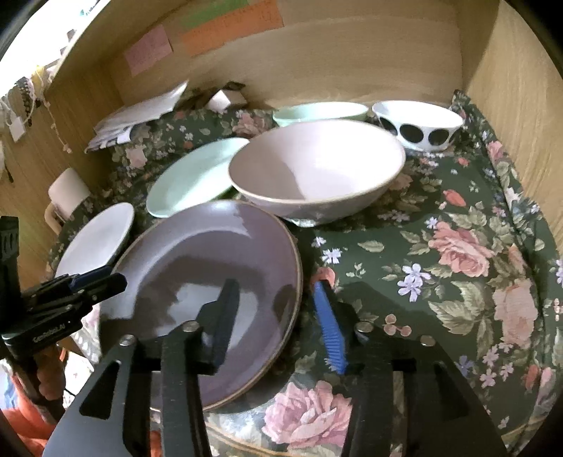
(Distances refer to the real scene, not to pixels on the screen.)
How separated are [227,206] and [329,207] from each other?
10.9cm

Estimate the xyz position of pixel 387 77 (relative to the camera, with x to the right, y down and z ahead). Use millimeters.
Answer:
(196, -272, 270)

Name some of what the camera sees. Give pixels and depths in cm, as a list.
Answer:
- mint green bowl [320, 111]: 33.5 cm

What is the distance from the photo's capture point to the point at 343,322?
0.08m

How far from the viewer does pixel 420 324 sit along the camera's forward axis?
98 millimetres

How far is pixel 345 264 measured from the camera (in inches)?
5.76

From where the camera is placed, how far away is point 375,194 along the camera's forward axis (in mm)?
132

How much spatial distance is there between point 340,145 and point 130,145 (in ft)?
1.27

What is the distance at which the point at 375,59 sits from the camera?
252 mm

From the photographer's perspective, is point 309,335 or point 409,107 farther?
point 409,107

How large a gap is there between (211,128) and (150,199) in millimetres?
158

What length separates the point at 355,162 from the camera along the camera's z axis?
0.695 feet

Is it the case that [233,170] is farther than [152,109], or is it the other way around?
[152,109]

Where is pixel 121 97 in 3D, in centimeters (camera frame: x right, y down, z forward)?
(-42.7, -37.6, 39.9)

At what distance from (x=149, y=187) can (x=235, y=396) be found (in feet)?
1.25

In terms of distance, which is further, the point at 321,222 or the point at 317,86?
the point at 317,86

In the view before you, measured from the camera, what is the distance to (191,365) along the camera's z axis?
58 mm

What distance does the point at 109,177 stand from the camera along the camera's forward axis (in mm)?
384
